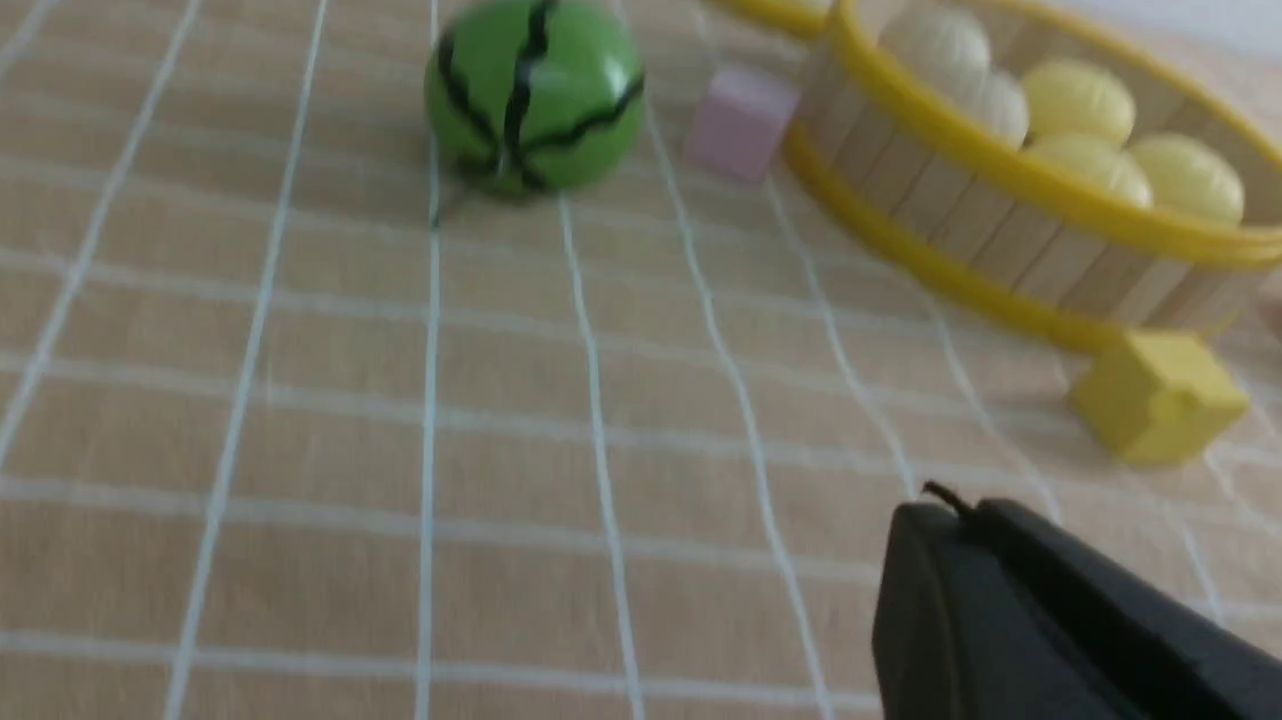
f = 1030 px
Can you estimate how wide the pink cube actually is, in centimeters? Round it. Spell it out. Four centimetres
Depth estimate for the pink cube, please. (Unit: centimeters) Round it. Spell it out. Forty-one centimetres
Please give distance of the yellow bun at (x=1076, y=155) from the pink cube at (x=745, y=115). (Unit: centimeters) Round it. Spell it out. Thirteen centimetres
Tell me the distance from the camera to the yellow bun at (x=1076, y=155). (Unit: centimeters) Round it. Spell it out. Forty centimetres
